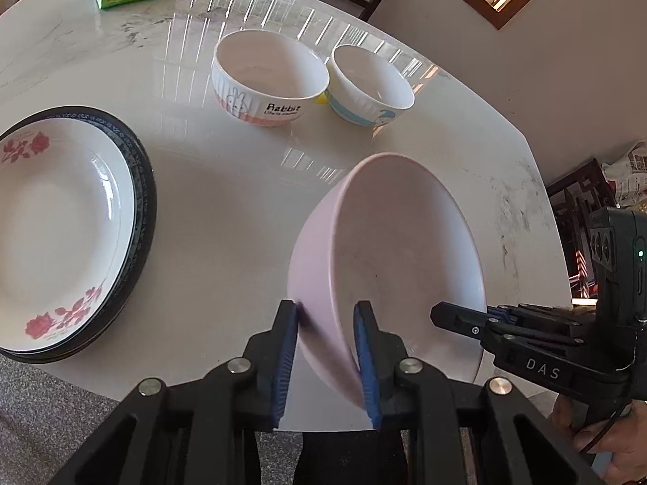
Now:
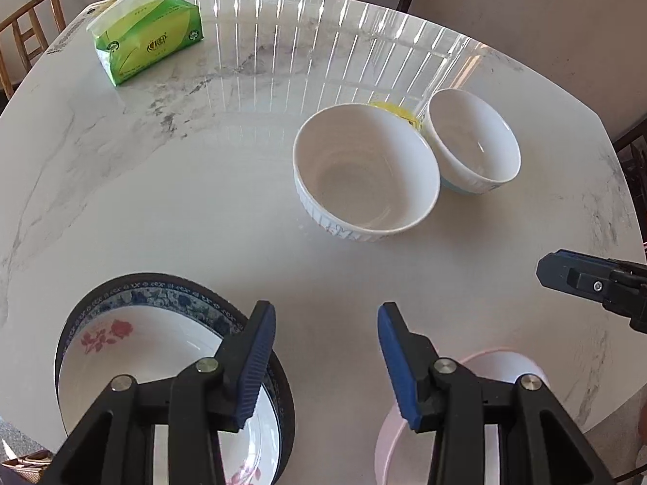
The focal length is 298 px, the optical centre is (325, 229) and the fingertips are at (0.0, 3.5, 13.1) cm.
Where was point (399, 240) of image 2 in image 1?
[290, 140]
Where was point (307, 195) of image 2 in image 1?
[217, 69]
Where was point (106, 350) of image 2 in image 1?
[19, 162]
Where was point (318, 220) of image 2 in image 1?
[221, 92]
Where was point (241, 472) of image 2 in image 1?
[85, 297]
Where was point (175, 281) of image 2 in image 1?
[97, 113]
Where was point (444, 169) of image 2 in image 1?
[337, 90]
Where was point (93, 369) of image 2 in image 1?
[1, 179]
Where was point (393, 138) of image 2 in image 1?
[294, 54]
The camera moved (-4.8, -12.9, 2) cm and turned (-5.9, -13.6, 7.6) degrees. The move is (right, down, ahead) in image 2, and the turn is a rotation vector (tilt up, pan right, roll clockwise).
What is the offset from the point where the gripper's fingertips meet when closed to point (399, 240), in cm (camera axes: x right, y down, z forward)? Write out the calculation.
Same point in image 1: (290, 140)
Lens distortion: small
Corrected for the turn = (290, 140) rotated by (5.9, 13.6, -7.6) degrees = (347, 107)
Disparity in y = 107 − 240 = -133 px
Pixels from centre = 107 − 229 = -122 px
Depth = (focal length × move down − pixels from centre × move ahead) ÷ disparity = (298 × (-12.9) − (-122) × 2) ÷ (-133) = (-3844.2 − (-244)) ÷ (-133) = -3600.2 ÷ (-133) = 27.1 cm
Right of the camera ≈ 6.9 cm
Down from the camera ≈ 1.0 cm
Offset = (right, down, depth) − fingertips = (6.9, 1.0, 27.1) − (0.0, 3.5, 13.1) = (6.9, -2.5, 14.0) cm
Between the fingers? no
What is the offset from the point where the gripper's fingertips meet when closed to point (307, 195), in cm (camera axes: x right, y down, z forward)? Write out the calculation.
Same point in image 1: (217, 69)
Lens distortion: too large to triangulate
Depth by eye ≈ 19.5 cm
Right of the camera = (x − centre x) × depth ÷ focal length = (307 − 325) × 19.5 ÷ 298 = -1.2 cm
Down from the camera = (y − centre y) × depth ÷ focal length = (195 − 229) × 19.5 ÷ 298 = -2.2 cm
Offset = (right, down, depth) − fingertips = (-1.2, -2.2, 19.5) − (0.0, 3.5, 13.1) = (-1.2, -5.7, 6.4) cm
Between the fingers? no
